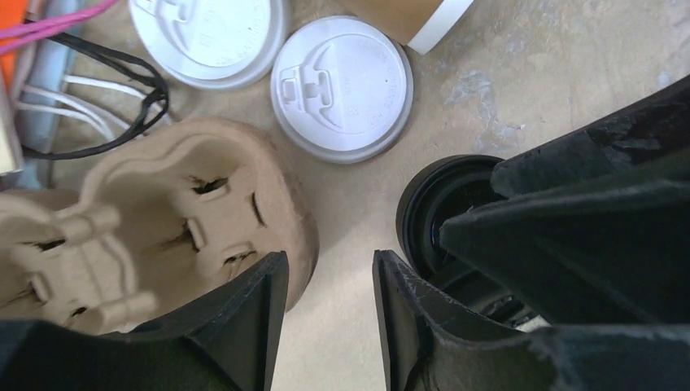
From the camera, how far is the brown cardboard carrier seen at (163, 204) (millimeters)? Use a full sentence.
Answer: Along the camera's viewing axis, the brown cardboard carrier seen at (163, 204) is 200 millimeters out.
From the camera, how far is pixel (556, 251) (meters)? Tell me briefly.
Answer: The distance between the lens and pixel (556, 251) is 0.101 meters.
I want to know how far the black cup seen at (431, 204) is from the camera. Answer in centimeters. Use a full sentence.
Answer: From where the picture was taken, the black cup seen at (431, 204) is about 20.0 centimeters away.
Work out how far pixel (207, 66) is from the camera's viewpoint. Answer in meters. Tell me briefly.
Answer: In camera coordinates, pixel (207, 66) has a depth of 0.207 meters.
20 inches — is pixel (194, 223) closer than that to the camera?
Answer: Yes
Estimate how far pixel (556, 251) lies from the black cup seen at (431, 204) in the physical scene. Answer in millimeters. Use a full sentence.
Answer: Measured in 3D, the distance from the black cup seen at (431, 204) to pixel (556, 251) is 101 millimeters.
